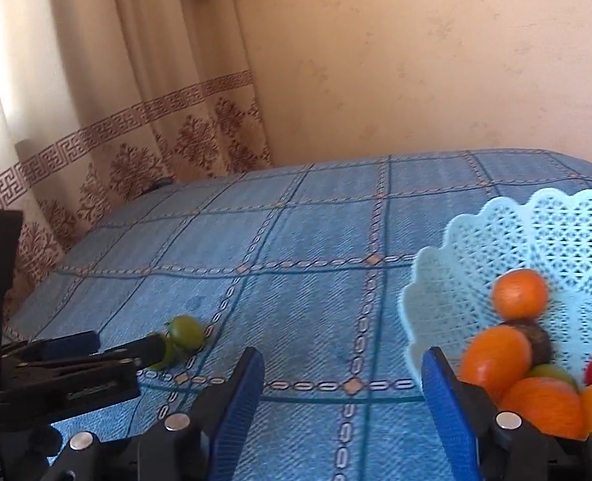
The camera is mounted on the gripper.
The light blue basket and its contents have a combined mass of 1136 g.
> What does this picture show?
A gripper's view of a covered surface with a pale blue basket of tomato-like produce and a couple of green ones lying outside it.
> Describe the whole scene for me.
A light blue perforated basket with a scalloped rim sits on the right, holding round orange, red and darker produce. Two small green round fruits lie on the left on a blue cloth with a chain-like grid pattern, partly behind a black mechanical part. Blue and black gripper fingers show at the bottom, with a patterned curtain and a beige wall behind.
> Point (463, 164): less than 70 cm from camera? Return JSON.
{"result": true}
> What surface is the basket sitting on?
It's on a surface covered with blue, denim-look cloth.
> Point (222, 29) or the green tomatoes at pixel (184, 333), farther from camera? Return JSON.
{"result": "point (222, 29)"}
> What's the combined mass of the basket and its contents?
The combined mass is 1136 g.
